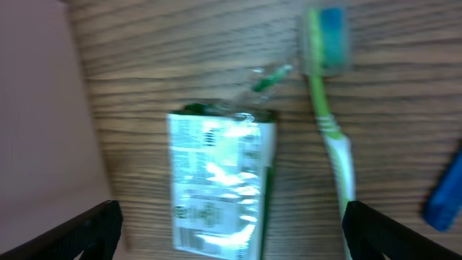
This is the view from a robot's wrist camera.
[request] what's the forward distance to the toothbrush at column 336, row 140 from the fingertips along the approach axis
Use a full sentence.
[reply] Projected onto the approach axis, the distance from the fingertips to the toothbrush at column 336, row 140 comes to 1.7 inches.
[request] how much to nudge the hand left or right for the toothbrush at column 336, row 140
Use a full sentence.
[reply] Compared with the fingertips, the toothbrush at column 336, row 140 sits off to the side by 2.3 inches right.
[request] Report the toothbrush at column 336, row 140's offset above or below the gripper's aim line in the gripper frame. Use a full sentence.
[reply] Looking through the wrist camera, the vertical separation between the gripper's forward line and the toothbrush at column 336, row 140 is 0.5 inches up.
